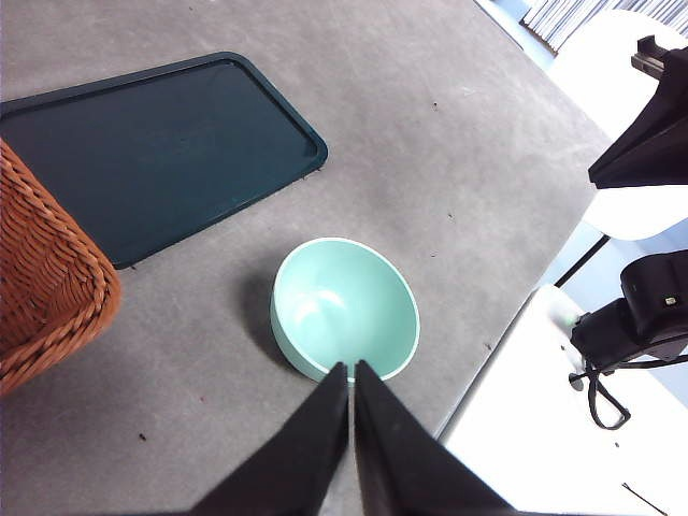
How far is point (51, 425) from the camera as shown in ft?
0.95

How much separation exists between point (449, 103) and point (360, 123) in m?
0.19

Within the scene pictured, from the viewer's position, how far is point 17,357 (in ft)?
0.81

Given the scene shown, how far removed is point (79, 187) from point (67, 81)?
0.383 ft

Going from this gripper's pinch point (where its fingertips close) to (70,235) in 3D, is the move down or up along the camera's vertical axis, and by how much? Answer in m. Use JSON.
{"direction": "up", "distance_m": 0.043}

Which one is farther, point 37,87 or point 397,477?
point 37,87

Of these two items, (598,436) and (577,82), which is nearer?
(598,436)

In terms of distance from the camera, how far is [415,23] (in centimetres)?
79.1

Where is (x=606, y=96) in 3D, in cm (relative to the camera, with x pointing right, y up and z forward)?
(53.6, 34.2, 103.4)

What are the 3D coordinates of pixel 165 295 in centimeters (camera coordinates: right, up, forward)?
(-13.9, -2.7, 36.4)

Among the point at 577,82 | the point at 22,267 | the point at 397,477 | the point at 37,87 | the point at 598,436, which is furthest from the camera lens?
the point at 577,82

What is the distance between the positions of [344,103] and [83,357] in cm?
40.6

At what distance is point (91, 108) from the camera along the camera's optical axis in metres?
0.42

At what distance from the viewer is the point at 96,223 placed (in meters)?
0.37

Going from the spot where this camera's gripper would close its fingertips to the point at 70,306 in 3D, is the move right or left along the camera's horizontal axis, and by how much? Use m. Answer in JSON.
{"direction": "left", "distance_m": 0.168}

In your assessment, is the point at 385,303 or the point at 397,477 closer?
the point at 397,477

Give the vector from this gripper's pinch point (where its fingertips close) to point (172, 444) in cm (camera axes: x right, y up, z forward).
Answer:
(-11.6, -9.0, 19.2)

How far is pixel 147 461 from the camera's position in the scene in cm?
30.4

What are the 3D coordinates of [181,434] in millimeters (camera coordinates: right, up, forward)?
(-112, -115, 320)

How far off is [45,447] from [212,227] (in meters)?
0.20

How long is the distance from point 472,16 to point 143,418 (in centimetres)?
88.7

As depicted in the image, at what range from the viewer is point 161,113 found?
0.45m

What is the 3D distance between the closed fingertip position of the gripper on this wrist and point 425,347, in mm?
340

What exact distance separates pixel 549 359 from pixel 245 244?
33.6cm

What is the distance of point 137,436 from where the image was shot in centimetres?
30.8

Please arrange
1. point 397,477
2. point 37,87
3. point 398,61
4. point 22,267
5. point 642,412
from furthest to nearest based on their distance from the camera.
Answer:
point 398,61
point 642,412
point 37,87
point 22,267
point 397,477

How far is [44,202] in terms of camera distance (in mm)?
292
